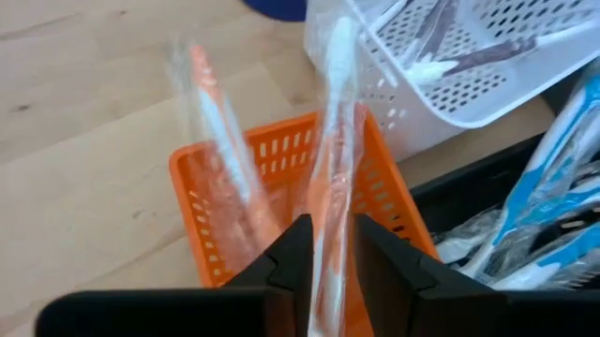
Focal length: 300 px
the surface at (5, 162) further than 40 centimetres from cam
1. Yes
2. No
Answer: 2. No
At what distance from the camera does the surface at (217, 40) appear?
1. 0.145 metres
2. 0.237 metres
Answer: 2. 0.237 metres
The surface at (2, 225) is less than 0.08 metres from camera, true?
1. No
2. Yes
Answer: 1. No
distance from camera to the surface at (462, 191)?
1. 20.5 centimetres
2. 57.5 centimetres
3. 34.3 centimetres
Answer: 1. 20.5 centimetres
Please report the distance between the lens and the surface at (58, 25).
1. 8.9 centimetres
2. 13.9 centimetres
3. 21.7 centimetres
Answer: 3. 21.7 centimetres
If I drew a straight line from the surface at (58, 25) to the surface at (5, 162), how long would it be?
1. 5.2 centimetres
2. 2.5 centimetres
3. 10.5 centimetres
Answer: 3. 10.5 centimetres
